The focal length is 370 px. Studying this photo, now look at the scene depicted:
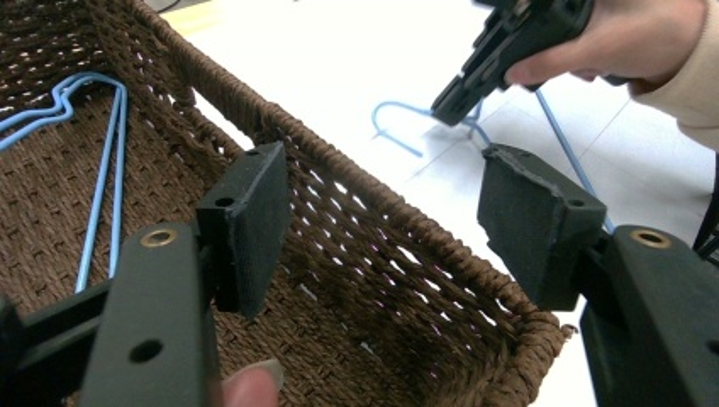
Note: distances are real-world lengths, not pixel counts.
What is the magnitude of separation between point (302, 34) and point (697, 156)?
0.44 meters

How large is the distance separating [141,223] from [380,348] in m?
0.18

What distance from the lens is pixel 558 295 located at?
86 mm

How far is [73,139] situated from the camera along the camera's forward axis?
286 mm

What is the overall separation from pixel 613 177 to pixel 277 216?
351 mm

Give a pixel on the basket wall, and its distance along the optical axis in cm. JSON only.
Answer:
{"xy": [356, 178], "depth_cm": 14.8}

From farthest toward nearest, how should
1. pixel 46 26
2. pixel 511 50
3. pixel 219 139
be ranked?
1. pixel 46 26
2. pixel 511 50
3. pixel 219 139

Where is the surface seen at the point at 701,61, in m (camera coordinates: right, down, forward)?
(0.219, -0.091, 0.235)

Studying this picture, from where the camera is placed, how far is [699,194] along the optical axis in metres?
0.34

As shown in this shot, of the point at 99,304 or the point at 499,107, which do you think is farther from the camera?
the point at 499,107

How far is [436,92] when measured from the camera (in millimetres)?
388

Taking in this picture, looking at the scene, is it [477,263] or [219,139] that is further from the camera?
[219,139]

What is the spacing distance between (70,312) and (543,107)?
429 mm

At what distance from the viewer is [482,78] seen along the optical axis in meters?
0.28

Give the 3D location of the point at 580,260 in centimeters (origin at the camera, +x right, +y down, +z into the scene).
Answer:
(4.9, 1.3, 8.1)

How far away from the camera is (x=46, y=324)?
6.4 cm

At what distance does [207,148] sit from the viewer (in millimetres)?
233

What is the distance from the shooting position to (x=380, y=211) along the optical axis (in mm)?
145
